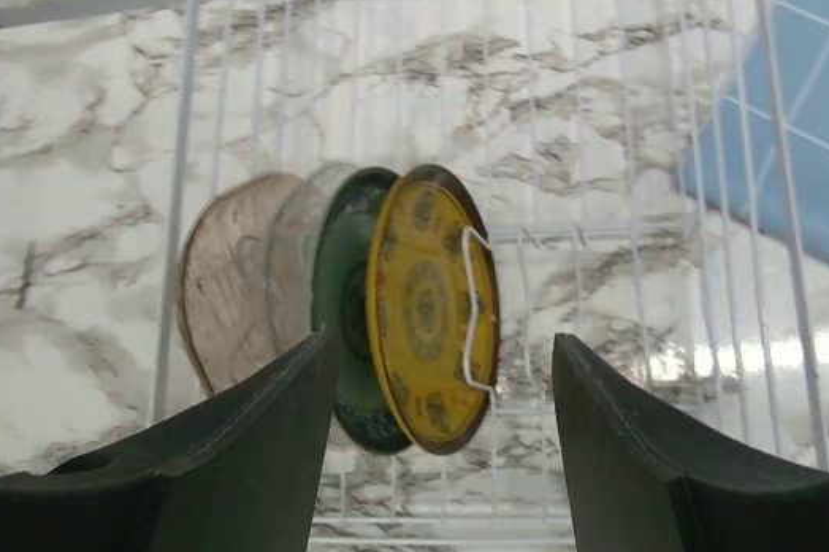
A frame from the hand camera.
Does the end effector need a leftward or rightward shift to align with the yellow plate at pixel (419, 286)?

left

For alignment with the dish rack at pixel (482, 69), what lateral step should the arm take? Answer in cm. Count right as positive.

1.5

How far in the gripper's pointing direction does the dish rack at pixel (482, 69) lie beyond the fingertips? Answer in cm.

31.1

In the approach direction, what's the distance between the fingertips and the yellow plate at pixel (419, 286)? Answer in cm.

12.4

